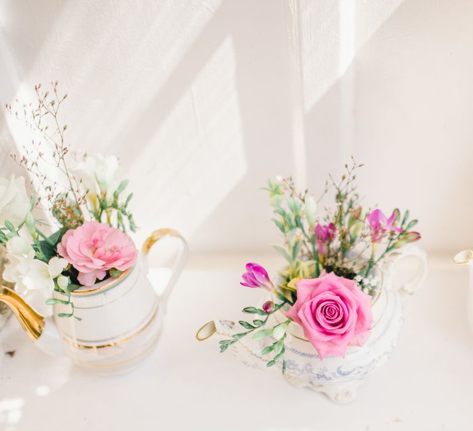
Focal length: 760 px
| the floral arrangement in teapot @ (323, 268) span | 20.3 centimetres |
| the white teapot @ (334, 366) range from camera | 68.0 centimetres |
